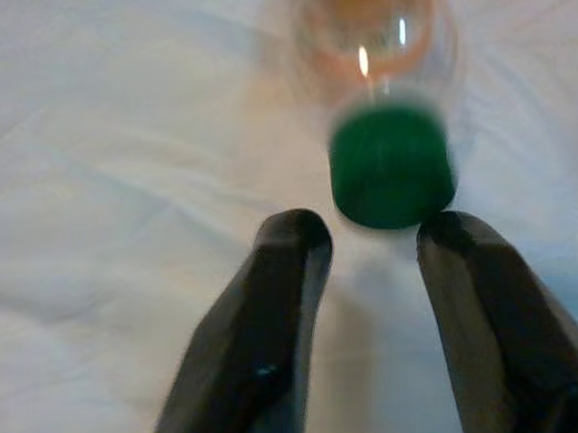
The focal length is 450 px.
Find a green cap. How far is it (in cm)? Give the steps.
Position in the image: (392, 173)
Edges: (377, 107), (401, 228)
Span in the image = √((401 - 377)² + (228 - 107)²) = 123 px
Physical span ≈ 2.7 cm
Depth = focal length × physical span / span in the image = 450 × 2.7 / 123 = 9.9 cm
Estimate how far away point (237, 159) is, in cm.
19.0
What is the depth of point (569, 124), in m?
0.168
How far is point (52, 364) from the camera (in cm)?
16.3
